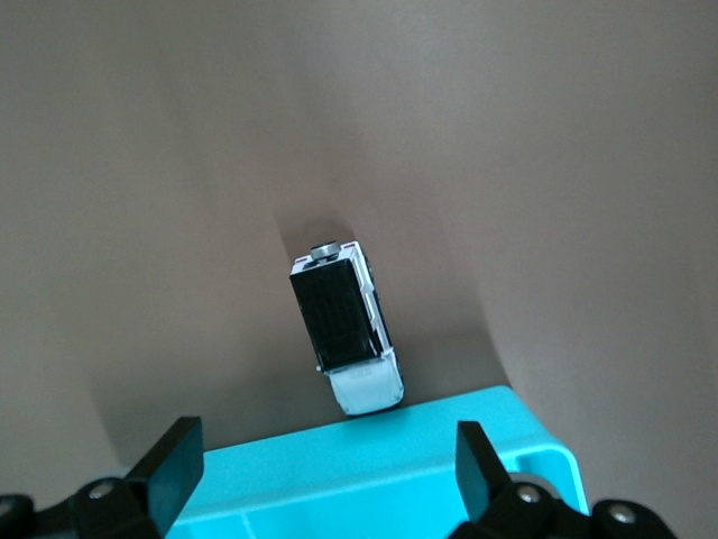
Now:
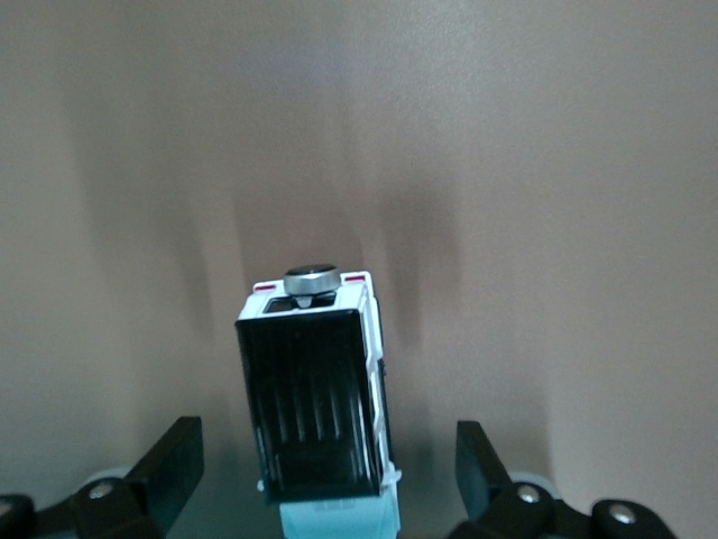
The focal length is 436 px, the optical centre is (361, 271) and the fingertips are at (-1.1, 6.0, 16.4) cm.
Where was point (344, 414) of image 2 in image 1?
[352, 315]
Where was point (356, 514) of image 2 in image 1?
[374, 378]
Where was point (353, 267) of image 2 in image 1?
[350, 240]
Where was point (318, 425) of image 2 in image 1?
[340, 322]
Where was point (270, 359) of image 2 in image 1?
[312, 293]
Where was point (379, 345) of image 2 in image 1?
[370, 281]
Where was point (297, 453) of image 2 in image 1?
[332, 339]
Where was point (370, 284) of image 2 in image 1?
[359, 248]
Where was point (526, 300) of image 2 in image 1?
[459, 247]
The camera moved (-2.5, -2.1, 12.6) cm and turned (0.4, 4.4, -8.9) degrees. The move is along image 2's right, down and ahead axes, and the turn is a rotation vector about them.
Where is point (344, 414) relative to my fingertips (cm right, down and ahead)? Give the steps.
Same point in image 1: (352, 315)
Lens distortion: small
Without the rotation = (352, 315) rotated by (-0.4, -4.4, 8.9) degrees = (312, 314)
Shift in y = 314 − 414 = -100 px
Pixels from centre = 314 − 271 = 43 px
Depth = (focal length × move down − pixels from centre × move ahead) ÷ shift = (436 × (-2.1) − 43 × 12.6) ÷ (-100) = (-915.6 − 541.8) ÷ (-100) = -1457.4 ÷ (-100) = 14.6 cm
Right of the camera = (x − centre x) × depth ÷ focal length = (344 − 361) × 14.6 ÷ 436 = -0.6 cm
Down from the camera = (y − centre y) × depth ÷ focal length = (414 − 271) × 14.6 ÷ 436 = 4.8 cm
From the fingertips = (right, down, depth) − fingertips = (-0.6, 4.8, 14.6) − (-1.1, 6.0, 16.4) = (0.5, -1.2, -1.8) cm
Is that point where the fingertips would close? maybe
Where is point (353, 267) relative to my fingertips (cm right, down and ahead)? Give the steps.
Same point in image 1: (350, 240)
Lens distortion: small
Without the rotation = (350, 240) rotated by (-0.4, -4.4, 8.9) degrees = (321, 239)
Shift in x = 321 − 353 = -32 px
Pixels from centre = 321 − 361 = -40 px
Depth = (focal length × move right − pixels from centre × move ahead) ÷ shift = (436 × (-2.5) − (-40) × 12.6) ÷ (-32) = (-1090 − (-504)) ÷ (-32) = -586 ÷ (-32) = 18.3 cm
Right of the camera = (x − centre x) × depth ÷ focal length = (353 − 361) × 18.3 ÷ 436 = -0.3 cm
Down from the camera = (y − centre y) × depth ÷ focal length = (267 − 271) × 18.3 ÷ 436 = -0.2 cm
From the fingertips = (right, down, depth) − fingertips = (-0.3, -0.2, 18.3) − (-1.1, 6.0, 16.4) = (0.8, -6.2, 1.9) cm
Is that point where the fingertips would close? no
